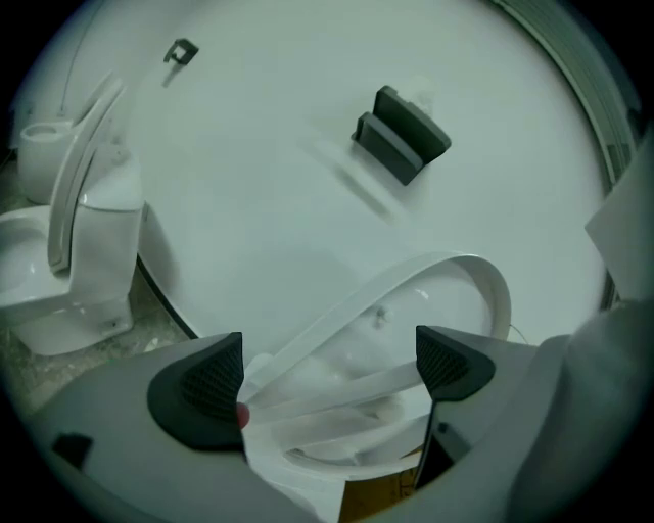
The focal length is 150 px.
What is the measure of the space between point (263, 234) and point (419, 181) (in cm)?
39.5

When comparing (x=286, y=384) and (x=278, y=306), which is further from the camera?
(x=278, y=306)

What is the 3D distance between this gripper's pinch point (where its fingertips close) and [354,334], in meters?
0.101

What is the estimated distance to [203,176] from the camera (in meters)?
0.368

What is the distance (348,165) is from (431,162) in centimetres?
19.0

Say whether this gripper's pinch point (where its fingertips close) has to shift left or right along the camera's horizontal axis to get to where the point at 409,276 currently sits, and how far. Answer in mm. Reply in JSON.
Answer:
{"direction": "right", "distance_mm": 74}

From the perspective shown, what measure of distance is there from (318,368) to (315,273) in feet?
0.725

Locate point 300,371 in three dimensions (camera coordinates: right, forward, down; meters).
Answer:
(-0.042, 0.201, 0.171)

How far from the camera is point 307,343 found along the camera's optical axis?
6.35 inches

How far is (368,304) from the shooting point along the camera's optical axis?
0.147 m

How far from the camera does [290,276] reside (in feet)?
1.296

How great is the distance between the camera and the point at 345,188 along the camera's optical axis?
1.063ft

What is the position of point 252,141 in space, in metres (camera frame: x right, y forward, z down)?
(-0.198, 0.324, -0.306)

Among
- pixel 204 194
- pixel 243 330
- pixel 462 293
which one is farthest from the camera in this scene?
pixel 243 330

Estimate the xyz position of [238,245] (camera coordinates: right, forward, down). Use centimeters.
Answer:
(-25.4, 40.1, -3.6)

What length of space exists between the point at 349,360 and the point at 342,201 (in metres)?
0.304

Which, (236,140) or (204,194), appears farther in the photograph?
(204,194)

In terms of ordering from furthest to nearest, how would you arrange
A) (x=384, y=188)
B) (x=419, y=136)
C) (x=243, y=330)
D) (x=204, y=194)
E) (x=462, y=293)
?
(x=243, y=330) → (x=204, y=194) → (x=384, y=188) → (x=419, y=136) → (x=462, y=293)

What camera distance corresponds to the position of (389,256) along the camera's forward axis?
1.130 ft

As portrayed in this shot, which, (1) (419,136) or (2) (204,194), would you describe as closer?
(1) (419,136)

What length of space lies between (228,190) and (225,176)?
0.147 feet

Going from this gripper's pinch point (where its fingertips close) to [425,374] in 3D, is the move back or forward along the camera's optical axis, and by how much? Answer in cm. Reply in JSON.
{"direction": "back", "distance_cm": 2.1}

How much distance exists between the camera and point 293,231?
0.366 metres

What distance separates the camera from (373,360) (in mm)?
200

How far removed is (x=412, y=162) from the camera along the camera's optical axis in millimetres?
223

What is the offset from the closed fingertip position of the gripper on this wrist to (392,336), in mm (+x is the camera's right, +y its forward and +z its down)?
(82, 85, 57)

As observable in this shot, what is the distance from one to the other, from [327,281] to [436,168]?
374 millimetres
